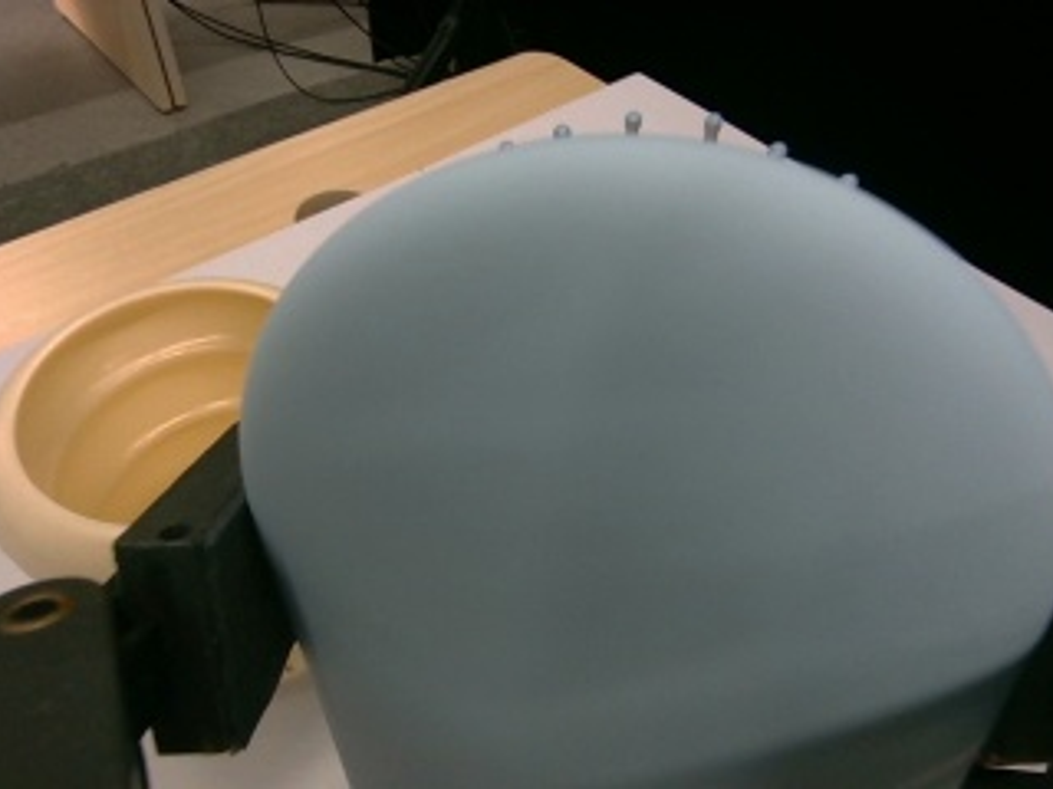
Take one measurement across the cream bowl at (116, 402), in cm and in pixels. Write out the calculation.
Physical size ≈ 9.0 cm
Edges: (1, 548), (218, 279)
Size in the image = sqrt((218 - 1)^2 + (548 - 279)^2) = 346 px
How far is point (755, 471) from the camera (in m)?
0.06
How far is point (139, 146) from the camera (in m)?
1.47
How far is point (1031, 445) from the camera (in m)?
0.06
